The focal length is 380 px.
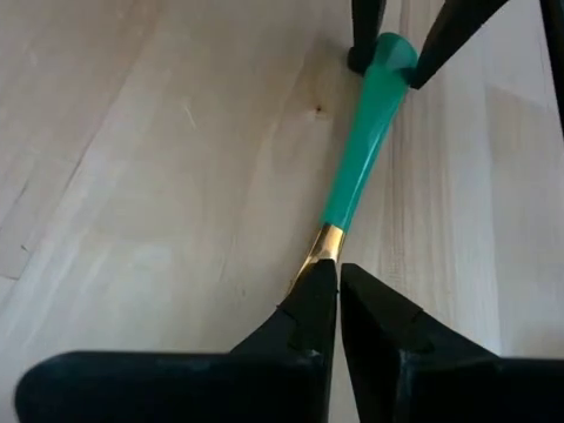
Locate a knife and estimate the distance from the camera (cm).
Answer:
[355,187], 12.0 cm

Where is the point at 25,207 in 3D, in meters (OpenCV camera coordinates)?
(-0.064, -0.001, 0.095)

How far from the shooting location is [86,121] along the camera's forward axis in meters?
0.108

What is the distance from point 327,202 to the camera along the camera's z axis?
11.8 centimetres

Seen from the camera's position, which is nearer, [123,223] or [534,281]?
[123,223]

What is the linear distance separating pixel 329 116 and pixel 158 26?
0.066 meters

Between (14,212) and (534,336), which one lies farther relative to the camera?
(534,336)

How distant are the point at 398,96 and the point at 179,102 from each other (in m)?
0.079

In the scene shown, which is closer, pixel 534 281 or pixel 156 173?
pixel 156 173

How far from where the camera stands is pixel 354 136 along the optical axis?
0.425 feet

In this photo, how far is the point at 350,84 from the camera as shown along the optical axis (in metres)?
0.144

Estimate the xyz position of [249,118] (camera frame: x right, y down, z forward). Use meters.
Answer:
(-0.010, -0.030, 0.125)

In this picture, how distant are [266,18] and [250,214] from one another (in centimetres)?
8.2

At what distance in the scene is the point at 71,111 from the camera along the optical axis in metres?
0.108

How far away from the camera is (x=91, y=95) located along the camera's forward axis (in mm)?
112

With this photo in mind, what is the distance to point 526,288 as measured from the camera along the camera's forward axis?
0.429 feet

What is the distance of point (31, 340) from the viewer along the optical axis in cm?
8.5

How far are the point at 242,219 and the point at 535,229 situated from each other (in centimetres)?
11.4
